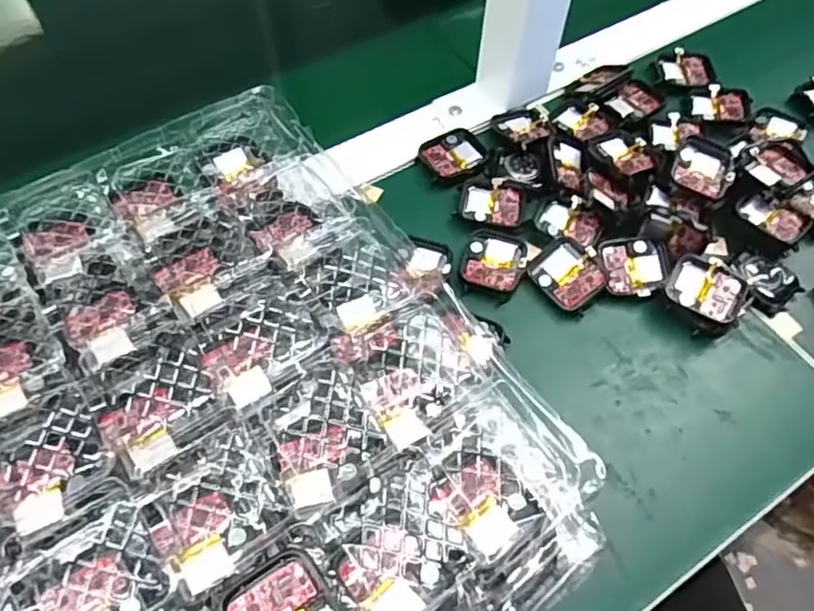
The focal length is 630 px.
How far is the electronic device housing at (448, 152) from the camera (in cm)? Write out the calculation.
Endpoints: (427, 169), (481, 143)
True size ≈ 4.2 cm
Size in pixels = √((481 - 427)² + (169 - 143)²) = 60 px
Distance from the camera = focal length · true size / size in pixels = 630 · 4.2 / 60 = 44.1 cm
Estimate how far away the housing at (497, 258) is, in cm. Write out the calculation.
Endpoints: (463, 253), (525, 269)
True size ≈ 4.0 cm
Size in pixels = √((525 - 463)² + (269 - 253)²) = 64 px
Distance from the camera = focal length · true size / size in pixels = 630 · 4.0 / 64 = 39.4 cm
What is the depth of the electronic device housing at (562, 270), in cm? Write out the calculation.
Endpoints: (545, 247), (594, 296)
True size ≈ 4.3 cm
Size in pixels = √((594 - 545)² + (296 - 247)²) = 69 px
Distance from the camera = focal length · true size / size in pixels = 630 · 4.3 / 69 = 39.3 cm
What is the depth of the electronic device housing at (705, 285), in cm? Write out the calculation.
Endpoints: (672, 272), (744, 306)
True size ≈ 4.8 cm
Size in pixels = √((744 - 672)² + (306 - 272)²) = 80 px
Distance from the camera = focal length · true size / size in pixels = 630 · 4.8 / 80 = 37.8 cm
